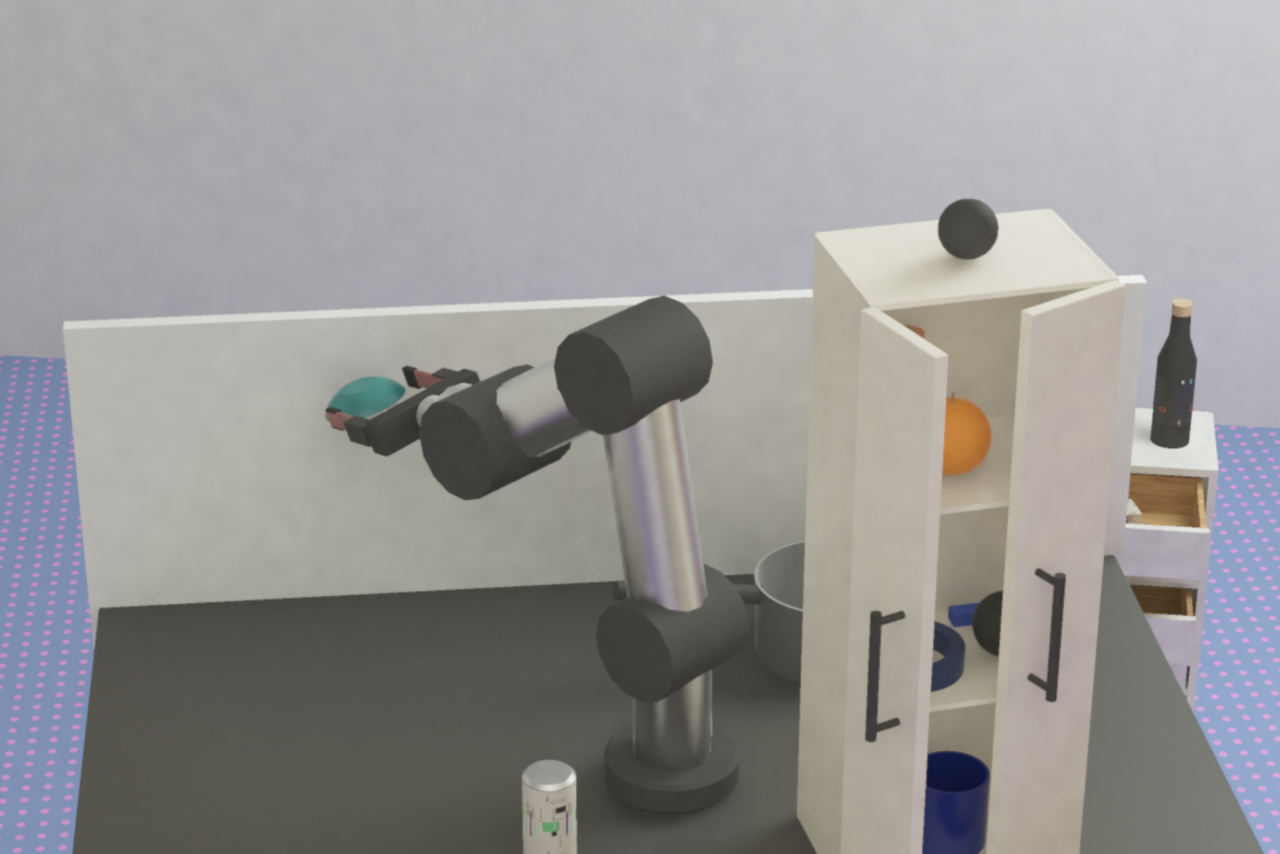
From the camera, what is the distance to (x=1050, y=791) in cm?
294.0

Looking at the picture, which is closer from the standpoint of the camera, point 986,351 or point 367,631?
point 986,351

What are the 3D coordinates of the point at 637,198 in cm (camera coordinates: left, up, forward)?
(0.5, 43.2, 565.0)

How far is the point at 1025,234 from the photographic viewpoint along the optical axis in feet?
9.264

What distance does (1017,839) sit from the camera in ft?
9.639

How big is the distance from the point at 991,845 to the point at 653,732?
0.391 metres

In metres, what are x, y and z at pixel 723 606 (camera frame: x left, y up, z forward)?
(-0.086, -0.185, 3.085)

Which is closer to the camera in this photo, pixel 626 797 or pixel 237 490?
pixel 626 797

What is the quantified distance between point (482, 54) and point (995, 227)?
9.588 feet

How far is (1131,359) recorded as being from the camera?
3.497 meters

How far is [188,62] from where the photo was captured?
222.02 inches

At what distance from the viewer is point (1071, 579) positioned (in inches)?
111.63

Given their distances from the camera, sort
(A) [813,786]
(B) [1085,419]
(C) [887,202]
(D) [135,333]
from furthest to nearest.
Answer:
(C) [887,202] → (D) [135,333] → (A) [813,786] → (B) [1085,419]

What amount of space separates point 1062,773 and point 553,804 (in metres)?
0.501

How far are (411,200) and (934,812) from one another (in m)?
2.908

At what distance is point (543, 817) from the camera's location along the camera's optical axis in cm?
294.8

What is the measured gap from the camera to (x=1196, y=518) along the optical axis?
447.9 cm
